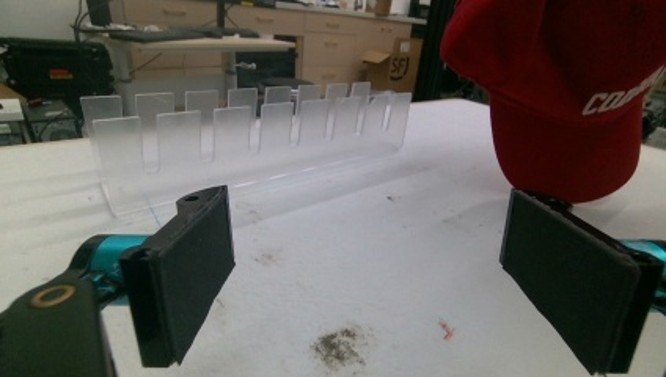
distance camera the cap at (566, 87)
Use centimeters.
I'd estimate 22.0 cm.
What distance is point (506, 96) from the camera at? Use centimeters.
Looks like 23.6 cm.
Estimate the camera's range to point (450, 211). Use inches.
11.1 in or so.
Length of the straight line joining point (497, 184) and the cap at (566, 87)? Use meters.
About 0.136 m apart.
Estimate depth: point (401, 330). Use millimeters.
That's 169 mm.
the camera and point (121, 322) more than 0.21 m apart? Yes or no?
no
